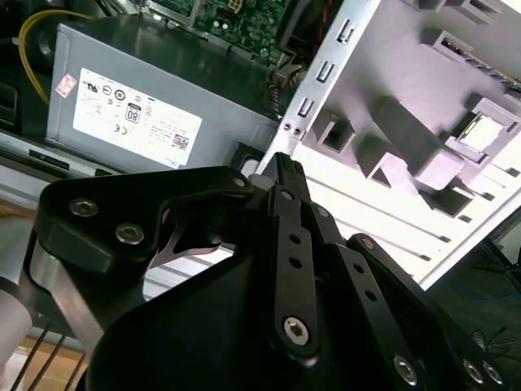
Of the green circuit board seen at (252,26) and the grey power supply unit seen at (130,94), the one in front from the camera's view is the grey power supply unit.
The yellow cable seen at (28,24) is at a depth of 25.2 cm.
